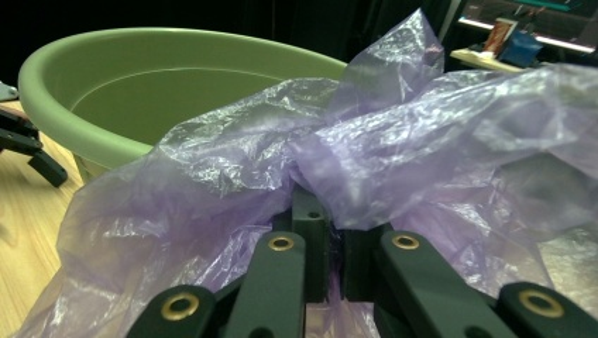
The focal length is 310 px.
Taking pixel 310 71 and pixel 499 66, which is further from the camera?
pixel 499 66

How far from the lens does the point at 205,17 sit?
140.9 centimetres

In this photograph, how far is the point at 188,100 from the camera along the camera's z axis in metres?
0.289

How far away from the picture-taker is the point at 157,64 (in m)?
0.266

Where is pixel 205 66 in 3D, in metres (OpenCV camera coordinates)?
(-0.090, -0.099, 0.296)

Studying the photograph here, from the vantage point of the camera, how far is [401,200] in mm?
82

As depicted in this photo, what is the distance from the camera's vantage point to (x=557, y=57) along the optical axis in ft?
4.571

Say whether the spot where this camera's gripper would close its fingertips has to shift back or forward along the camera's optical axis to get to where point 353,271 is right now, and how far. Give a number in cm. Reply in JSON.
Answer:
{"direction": "back", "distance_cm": 3.1}

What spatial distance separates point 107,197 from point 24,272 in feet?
0.749

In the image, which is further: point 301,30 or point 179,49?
point 301,30

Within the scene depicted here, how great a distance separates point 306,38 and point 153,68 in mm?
1487

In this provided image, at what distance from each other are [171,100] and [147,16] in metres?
1.241

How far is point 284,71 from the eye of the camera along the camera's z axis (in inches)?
12.37

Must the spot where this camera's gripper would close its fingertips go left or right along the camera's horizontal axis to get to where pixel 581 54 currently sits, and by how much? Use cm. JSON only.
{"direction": "right", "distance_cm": 125.2}

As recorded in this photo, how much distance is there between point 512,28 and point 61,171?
1.622 m

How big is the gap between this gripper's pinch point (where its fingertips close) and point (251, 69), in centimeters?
23.4

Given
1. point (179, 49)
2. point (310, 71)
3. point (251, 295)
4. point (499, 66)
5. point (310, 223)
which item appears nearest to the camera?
point (251, 295)

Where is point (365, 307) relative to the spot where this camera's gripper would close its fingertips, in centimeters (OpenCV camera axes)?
(1.1, 3.3, -2.5)

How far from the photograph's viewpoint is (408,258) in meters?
0.066

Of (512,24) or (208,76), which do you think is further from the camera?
(512,24)

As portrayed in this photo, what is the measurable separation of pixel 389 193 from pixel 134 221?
9.2 centimetres

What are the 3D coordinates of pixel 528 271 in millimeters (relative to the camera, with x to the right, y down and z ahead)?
(72, 32, 96)

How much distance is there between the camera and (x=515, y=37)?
50.83 inches

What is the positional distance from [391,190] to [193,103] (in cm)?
25.4

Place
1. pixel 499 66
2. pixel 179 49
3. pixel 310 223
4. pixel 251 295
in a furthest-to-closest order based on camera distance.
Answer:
pixel 499 66, pixel 179 49, pixel 310 223, pixel 251 295

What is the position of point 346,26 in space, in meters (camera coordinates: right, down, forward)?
(0.236, -0.706, 1.508)

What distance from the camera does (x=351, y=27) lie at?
60.90 inches
